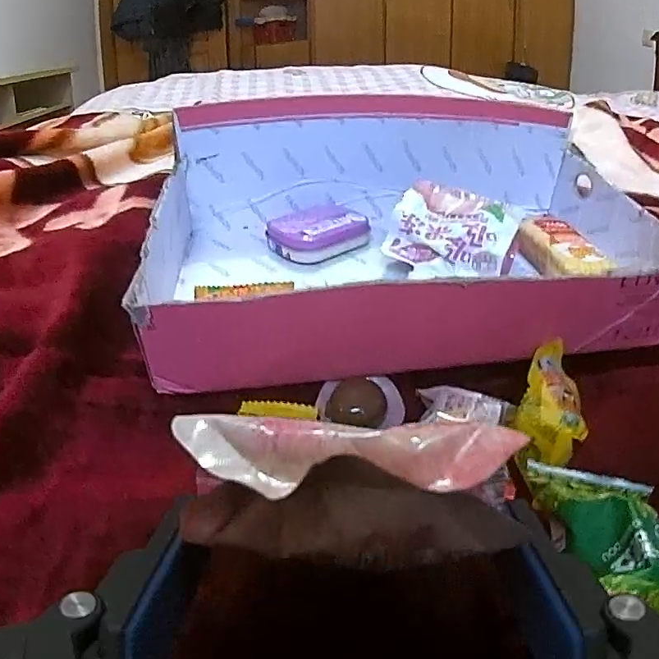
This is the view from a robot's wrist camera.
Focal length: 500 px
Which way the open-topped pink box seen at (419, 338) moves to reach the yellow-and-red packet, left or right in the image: right.
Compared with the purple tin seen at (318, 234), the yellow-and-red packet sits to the right in the photo.
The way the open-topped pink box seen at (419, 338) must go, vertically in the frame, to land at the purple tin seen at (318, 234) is up.
